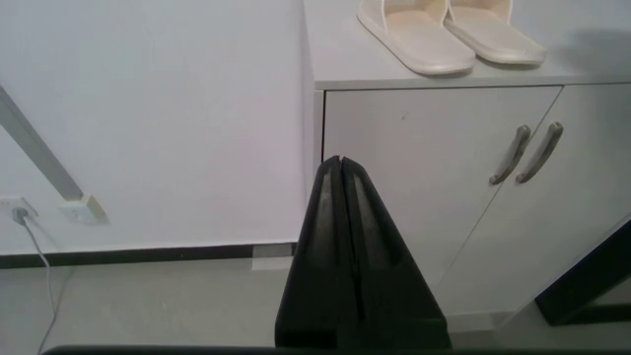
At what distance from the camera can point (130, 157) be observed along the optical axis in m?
0.626

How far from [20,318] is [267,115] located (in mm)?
804

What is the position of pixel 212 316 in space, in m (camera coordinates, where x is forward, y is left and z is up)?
(0.796, 0.250, -0.332)

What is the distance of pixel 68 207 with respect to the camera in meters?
0.681

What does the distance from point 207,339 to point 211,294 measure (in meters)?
0.115

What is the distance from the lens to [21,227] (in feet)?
2.463

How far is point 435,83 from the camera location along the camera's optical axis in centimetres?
27.1

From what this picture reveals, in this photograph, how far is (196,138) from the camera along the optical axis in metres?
0.606

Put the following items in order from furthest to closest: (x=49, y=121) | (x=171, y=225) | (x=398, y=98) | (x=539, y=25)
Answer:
(x=171, y=225) > (x=49, y=121) > (x=539, y=25) > (x=398, y=98)

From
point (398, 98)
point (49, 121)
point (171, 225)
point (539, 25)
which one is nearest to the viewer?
point (398, 98)

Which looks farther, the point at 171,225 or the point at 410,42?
the point at 171,225

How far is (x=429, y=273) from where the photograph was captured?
536mm

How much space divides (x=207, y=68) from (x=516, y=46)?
42.7 cm

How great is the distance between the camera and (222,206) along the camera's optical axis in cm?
74.6

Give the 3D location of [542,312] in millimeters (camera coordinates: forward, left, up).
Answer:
(818, -591, -335)

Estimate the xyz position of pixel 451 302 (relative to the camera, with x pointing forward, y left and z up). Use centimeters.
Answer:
(64.2, -27.6, -24.1)

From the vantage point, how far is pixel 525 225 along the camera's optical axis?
0.454m

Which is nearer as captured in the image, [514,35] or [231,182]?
[514,35]

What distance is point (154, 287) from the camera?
0.834 metres

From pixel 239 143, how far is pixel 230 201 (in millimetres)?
172

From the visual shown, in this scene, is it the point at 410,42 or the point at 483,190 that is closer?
the point at 410,42

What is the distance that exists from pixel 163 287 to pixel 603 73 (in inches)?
36.74

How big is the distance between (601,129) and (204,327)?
830 millimetres
